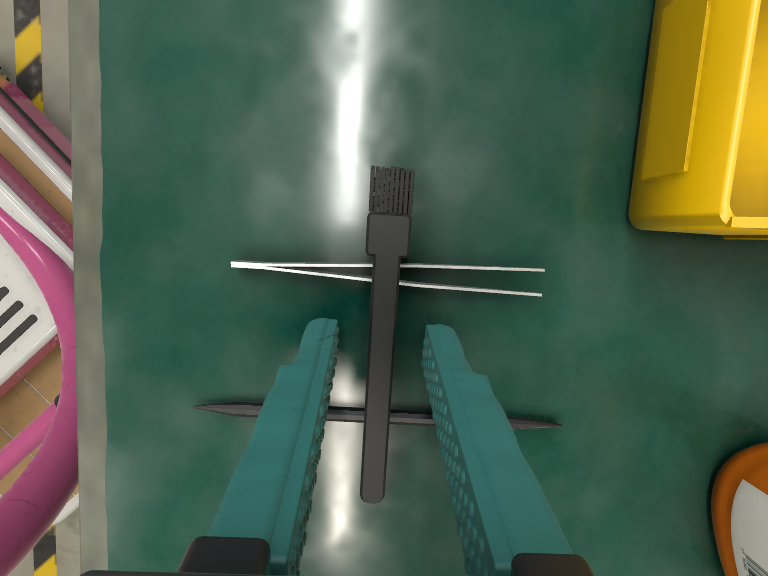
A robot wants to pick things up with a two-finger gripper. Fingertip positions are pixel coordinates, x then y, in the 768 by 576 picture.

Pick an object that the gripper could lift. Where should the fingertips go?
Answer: [[339, 336], [421, 342]]

